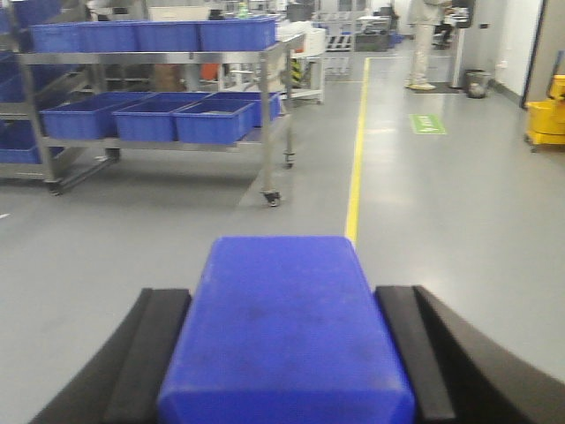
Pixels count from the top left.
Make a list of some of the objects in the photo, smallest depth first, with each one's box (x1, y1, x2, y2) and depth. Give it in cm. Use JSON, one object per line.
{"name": "blue plastic bin", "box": [200, 18, 276, 51], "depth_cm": 219.4}
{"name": "blue plastic bin", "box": [135, 21, 200, 52], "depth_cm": 226.2}
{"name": "blue plastic bin", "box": [174, 100, 254, 144], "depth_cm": 230.3}
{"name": "blue plastic bin", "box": [79, 21, 139, 52], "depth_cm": 232.8}
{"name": "metal shelf cart", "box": [20, 35, 305, 207], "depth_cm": 233.1}
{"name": "blue plastic bin", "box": [114, 99, 186, 142], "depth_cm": 236.9}
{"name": "blue plastic bin", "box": [30, 23, 81, 52], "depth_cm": 241.2}
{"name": "blue plastic bin", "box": [41, 92, 152, 140], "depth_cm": 245.1}
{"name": "metal shelf cart", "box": [0, 0, 87, 180], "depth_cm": 270.4}
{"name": "blue plastic bin", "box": [209, 92, 281, 127], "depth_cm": 273.6}
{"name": "blue plastic bin", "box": [0, 121, 41, 163], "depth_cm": 281.5}

